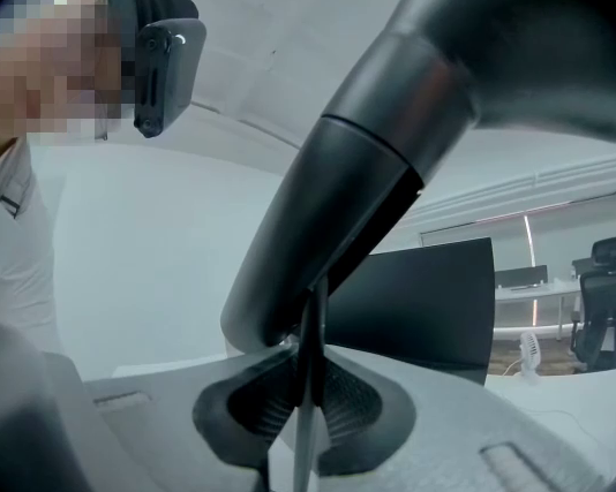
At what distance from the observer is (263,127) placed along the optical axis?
7.828ft

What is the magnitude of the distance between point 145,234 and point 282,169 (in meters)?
1.90

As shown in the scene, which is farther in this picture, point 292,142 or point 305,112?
point 292,142

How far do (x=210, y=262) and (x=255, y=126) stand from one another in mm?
2183

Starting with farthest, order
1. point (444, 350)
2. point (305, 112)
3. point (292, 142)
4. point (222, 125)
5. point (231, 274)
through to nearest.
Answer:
point (292, 142), point (305, 112), point (222, 125), point (231, 274), point (444, 350)

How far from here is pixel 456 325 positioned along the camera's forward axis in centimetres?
23.6

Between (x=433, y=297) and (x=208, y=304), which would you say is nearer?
(x=433, y=297)

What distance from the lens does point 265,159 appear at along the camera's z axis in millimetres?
2295

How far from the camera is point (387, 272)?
0.34 m

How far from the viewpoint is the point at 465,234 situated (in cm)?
241.5

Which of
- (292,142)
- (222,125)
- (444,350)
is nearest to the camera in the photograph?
(444,350)

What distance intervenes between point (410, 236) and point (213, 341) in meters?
3.46

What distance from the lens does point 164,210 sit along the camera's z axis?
4.245 feet

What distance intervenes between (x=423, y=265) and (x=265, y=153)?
8.503 feet

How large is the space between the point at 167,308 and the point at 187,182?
3.946 feet

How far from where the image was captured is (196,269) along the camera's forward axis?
134.7cm

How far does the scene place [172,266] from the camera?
1.22 metres

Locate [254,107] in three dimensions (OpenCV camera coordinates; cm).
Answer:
(-77.0, -205.6, 217.2)

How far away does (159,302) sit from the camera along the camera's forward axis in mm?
1076

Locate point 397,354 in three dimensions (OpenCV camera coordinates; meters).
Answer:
(0.196, 0.231, 0.312)

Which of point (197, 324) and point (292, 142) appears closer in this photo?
point (197, 324)

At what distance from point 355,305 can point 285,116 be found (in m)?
2.98

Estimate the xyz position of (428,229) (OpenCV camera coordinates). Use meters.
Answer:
(2.225, -0.332, 2.876)
